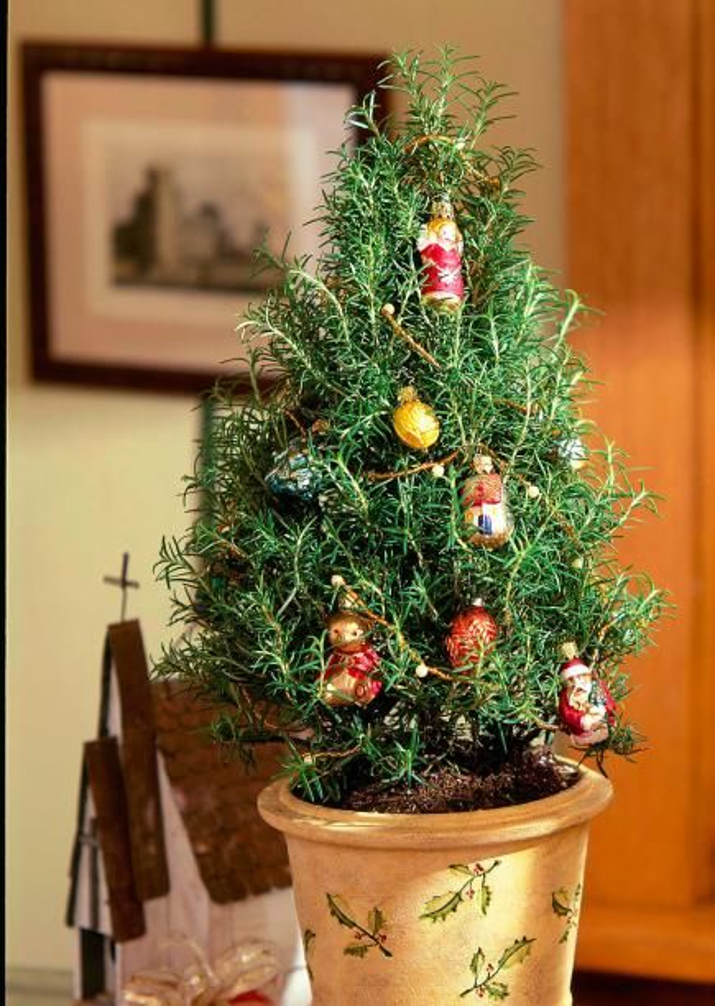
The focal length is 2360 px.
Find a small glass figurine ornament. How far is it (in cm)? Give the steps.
Pixel: (441, 258)
Endpoints: (441, 198), (444, 309)
Apparent span = sqrt((444 - 441)^2 + (309 - 198)^2) = 111 px
Real span: about 5.8 cm
Distance = focal length * real span / apparent span = 2360 * 5.8 / 111 = 123.3 cm
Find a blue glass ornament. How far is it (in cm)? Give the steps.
Pixel: (293, 474)
Endpoints: (288, 444), (299, 498)
Apparent span = sqrt((299 - 288)^2 + (498 - 444)^2) = 55 px
Real span: about 2.9 cm
Distance = focal length * real span / apparent span = 2360 * 2.9 / 55 = 124.4 cm
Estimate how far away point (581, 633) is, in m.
1.24
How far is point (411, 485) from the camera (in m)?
1.20
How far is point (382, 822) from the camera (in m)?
1.18
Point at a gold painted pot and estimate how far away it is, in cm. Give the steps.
Pixel: (439, 899)
Endpoints: (298, 903), (581, 893)
Apparent span = sqrt((581 - 298)^2 + (903 - 893)^2) = 283 px
Real span: about 14.4 cm
Distance = focal length * real span / apparent span = 2360 * 14.4 / 283 = 120.1 cm
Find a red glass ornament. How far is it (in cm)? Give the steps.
Pixel: (470, 635)
Endpoints: (456, 666), (484, 607)
Apparent span = sqrt((484 - 456)^2 + (666 - 607)^2) = 65 px
Real span: about 3.3 cm
Distance = focal length * real span / apparent span = 2360 * 3.3 / 65 = 119.8 cm
